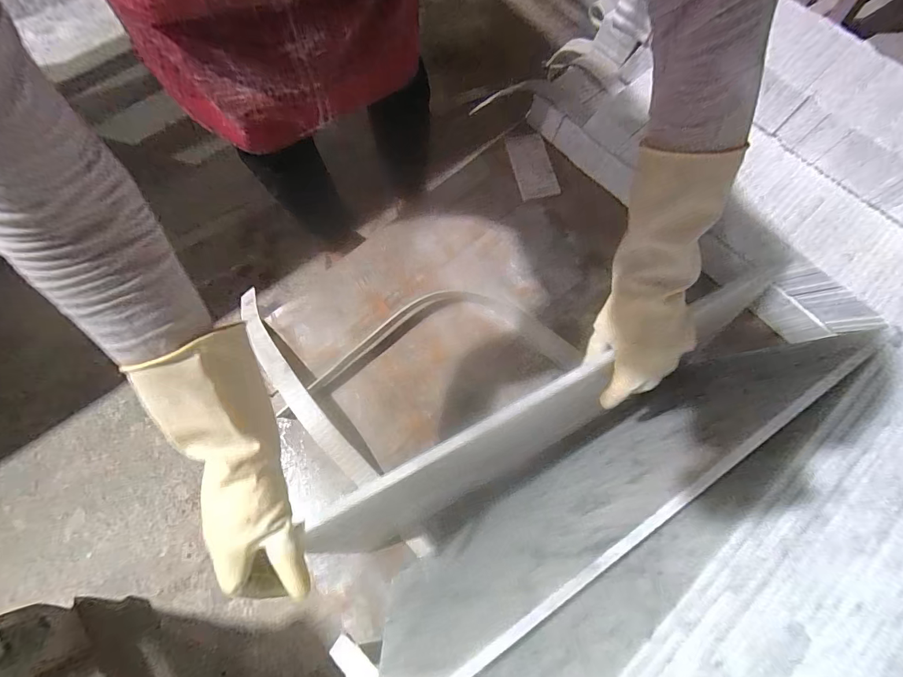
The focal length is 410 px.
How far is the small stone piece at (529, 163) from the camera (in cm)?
83.1
